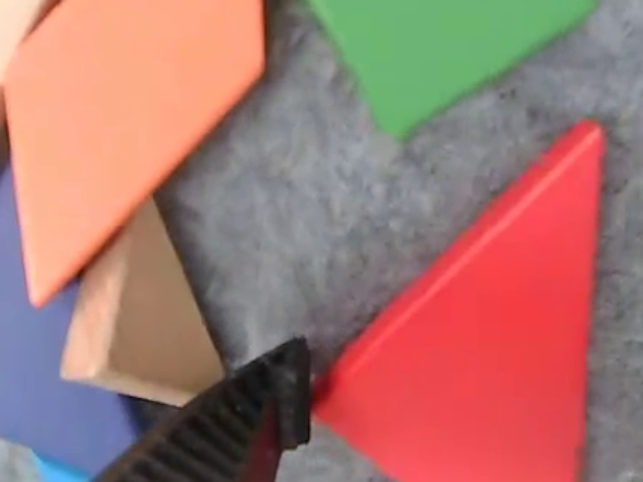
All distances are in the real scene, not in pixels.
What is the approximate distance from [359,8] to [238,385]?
60mm

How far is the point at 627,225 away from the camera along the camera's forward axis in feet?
0.383

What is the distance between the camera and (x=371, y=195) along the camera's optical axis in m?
0.116

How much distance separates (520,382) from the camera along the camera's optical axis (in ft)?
0.389

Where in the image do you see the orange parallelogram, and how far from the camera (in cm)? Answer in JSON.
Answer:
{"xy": [137, 104], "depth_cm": 9.9}

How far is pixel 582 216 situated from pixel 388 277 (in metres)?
0.034

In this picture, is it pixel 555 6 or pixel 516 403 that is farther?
pixel 516 403

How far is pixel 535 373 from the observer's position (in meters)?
0.118

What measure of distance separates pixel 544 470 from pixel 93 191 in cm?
9.3

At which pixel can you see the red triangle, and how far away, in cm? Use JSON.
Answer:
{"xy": [481, 329], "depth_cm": 11.5}

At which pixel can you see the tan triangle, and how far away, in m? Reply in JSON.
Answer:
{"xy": [137, 329], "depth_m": 0.113}

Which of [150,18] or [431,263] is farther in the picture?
[431,263]

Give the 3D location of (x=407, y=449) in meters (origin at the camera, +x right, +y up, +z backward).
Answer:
(0.016, -0.038, -0.122)

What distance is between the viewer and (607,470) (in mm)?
133

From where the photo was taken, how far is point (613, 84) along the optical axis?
10.9 cm

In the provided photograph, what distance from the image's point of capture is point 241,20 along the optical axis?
0.097 m

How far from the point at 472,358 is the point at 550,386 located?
0.61 inches

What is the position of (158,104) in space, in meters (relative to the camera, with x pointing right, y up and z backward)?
(-0.023, 0.020, -0.099)

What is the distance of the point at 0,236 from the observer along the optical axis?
109mm
